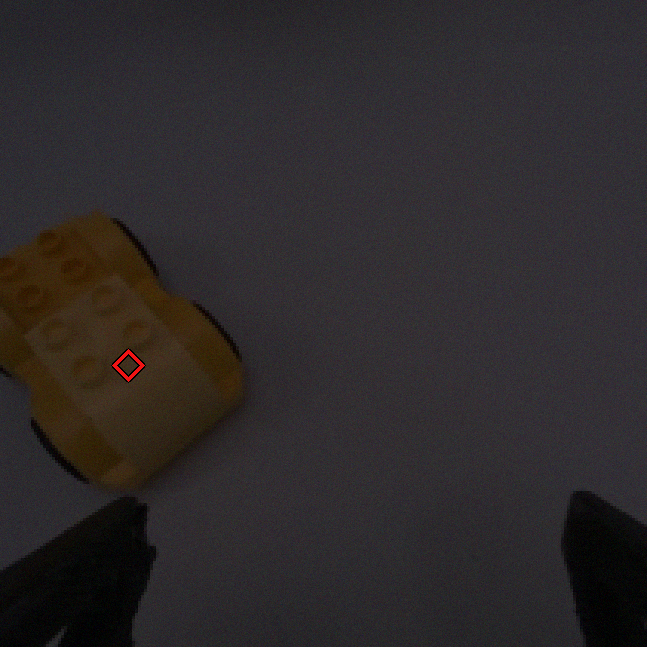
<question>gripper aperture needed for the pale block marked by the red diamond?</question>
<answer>I'd estimate 31 mm.</answer>
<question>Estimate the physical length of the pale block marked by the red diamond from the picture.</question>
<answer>Looks like 53 mm.</answer>
